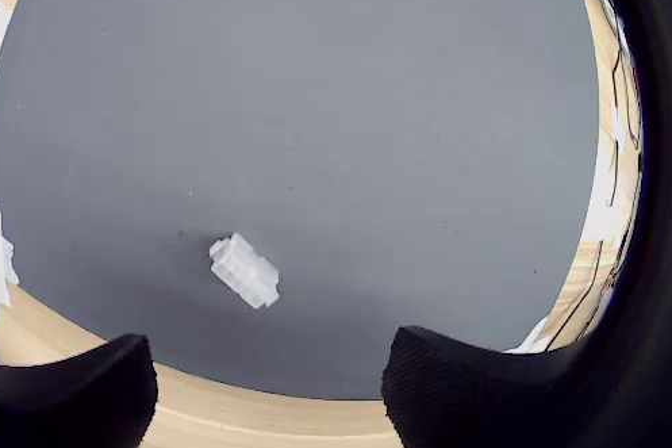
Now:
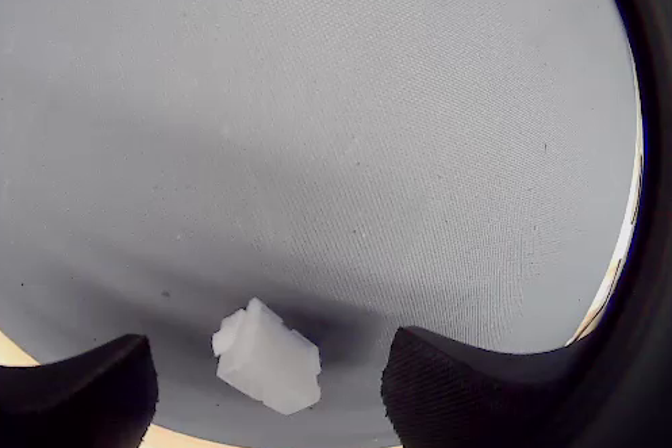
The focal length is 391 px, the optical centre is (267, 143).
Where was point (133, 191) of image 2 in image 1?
[165, 170]
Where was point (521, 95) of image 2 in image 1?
[409, 101]
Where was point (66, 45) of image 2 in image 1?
[121, 84]
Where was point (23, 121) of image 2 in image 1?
[89, 131]
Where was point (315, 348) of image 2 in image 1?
[276, 270]
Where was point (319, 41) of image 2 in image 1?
[268, 82]
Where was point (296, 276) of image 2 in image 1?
[261, 218]
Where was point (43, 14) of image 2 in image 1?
[101, 63]
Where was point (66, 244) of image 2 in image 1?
[117, 209]
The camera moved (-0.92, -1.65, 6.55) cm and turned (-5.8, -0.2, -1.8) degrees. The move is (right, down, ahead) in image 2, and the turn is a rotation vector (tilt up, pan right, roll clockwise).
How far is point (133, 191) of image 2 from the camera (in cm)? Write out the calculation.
Same point in image 1: (165, 170)
Lens distortion: too large to triangulate
Depth by eye ~ 8.2 cm
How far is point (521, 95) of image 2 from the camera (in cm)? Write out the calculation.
Same point in image 1: (409, 101)
Lens distortion: too large to triangulate
Depth by eye ~ 7.6 cm
